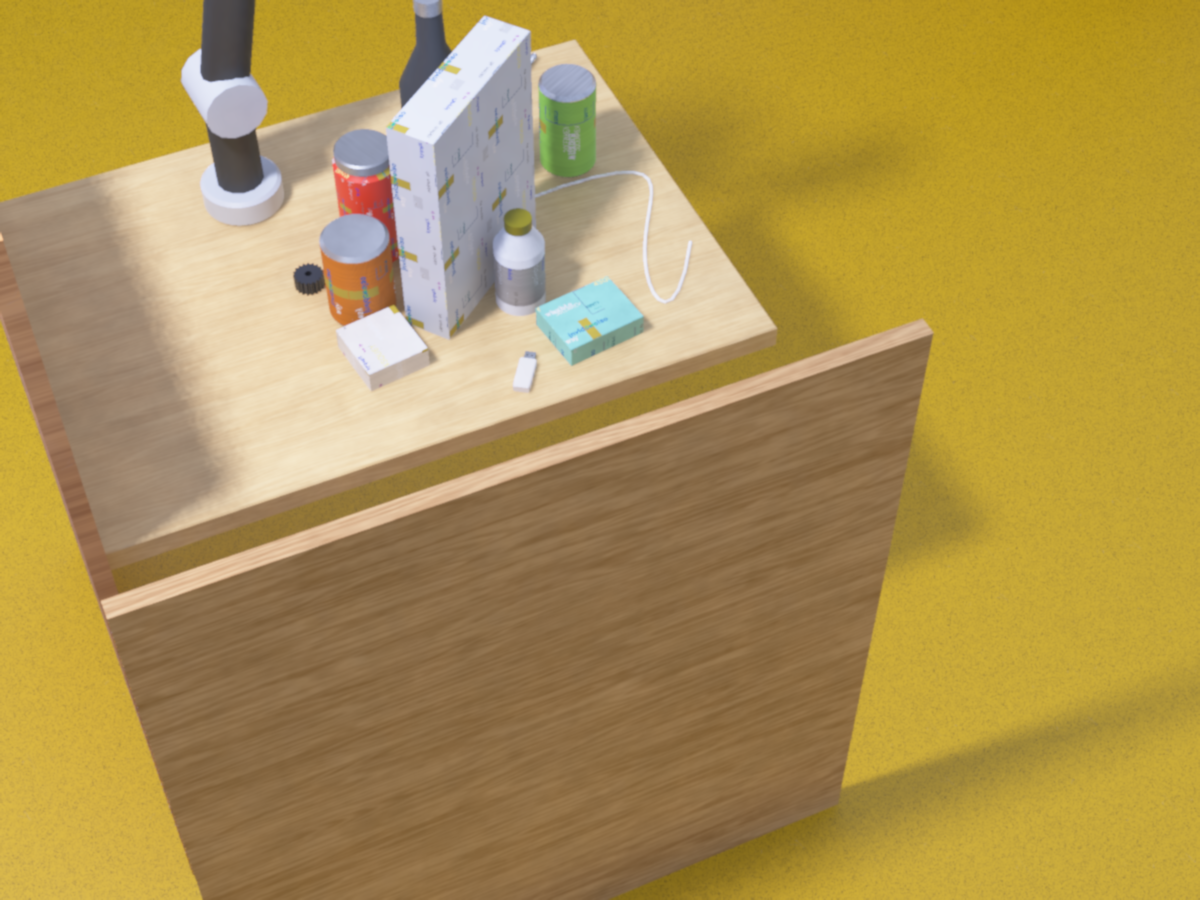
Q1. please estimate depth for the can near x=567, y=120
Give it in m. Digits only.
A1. 2.18

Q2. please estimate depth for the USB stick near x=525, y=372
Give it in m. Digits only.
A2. 2.04

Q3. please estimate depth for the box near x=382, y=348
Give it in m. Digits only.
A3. 2.04

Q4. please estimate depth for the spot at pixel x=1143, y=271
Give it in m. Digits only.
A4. 3.07

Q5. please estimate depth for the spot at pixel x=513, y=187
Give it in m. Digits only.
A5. 2.09

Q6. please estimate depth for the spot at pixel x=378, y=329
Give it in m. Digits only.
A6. 2.05

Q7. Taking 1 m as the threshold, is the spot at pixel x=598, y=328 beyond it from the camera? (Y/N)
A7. Y.

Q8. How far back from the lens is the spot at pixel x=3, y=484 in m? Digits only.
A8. 2.78

